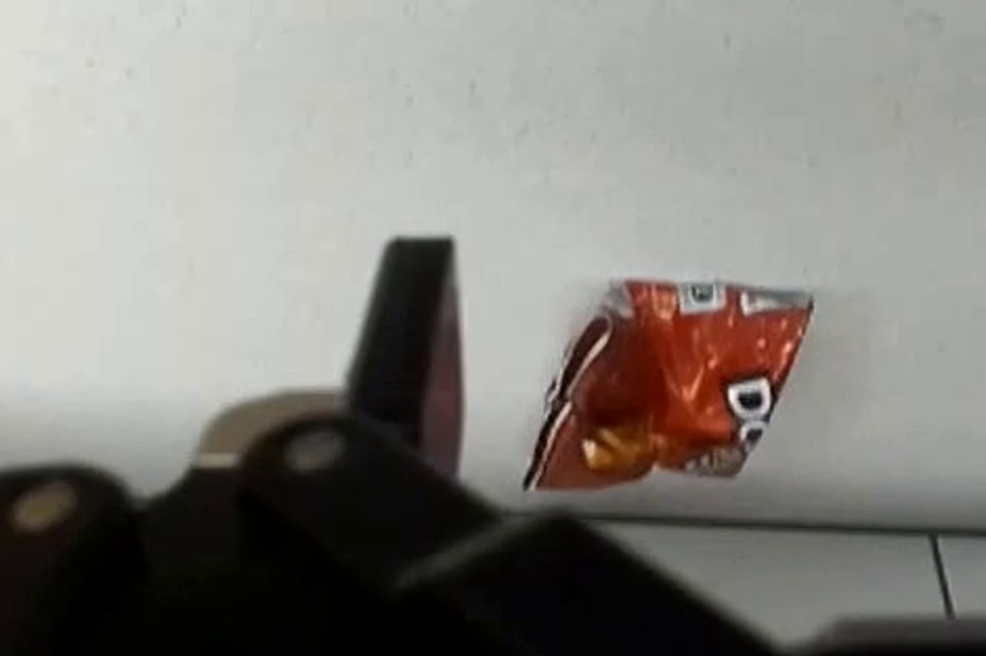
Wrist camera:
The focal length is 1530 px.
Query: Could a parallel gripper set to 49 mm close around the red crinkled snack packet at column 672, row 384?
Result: no
